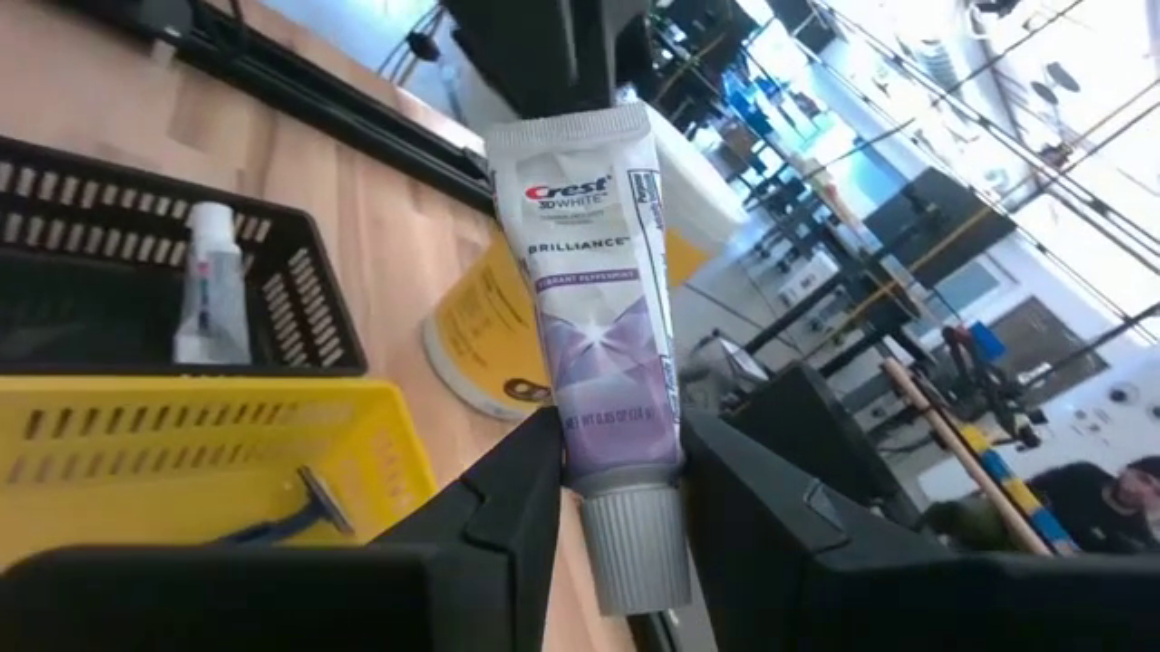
To widen the gap between the small tube at [211, 341] and the white cap at [635, 517] by nudging only the white cap at [635, 517], which side of the white cap at [635, 517] do you touch, right or left, in the camera's view?
Left.
If an editor dragged the two together until they overlapped, respecting occlusion by depth, which of the white cap at [635, 517] or the small tube at [211, 341] would stay fully visible?
The white cap.
Suppose the image is cut down the middle and the two halves trade places. Would the small tube at [211, 341] then sit in the right-hand half?
Yes.
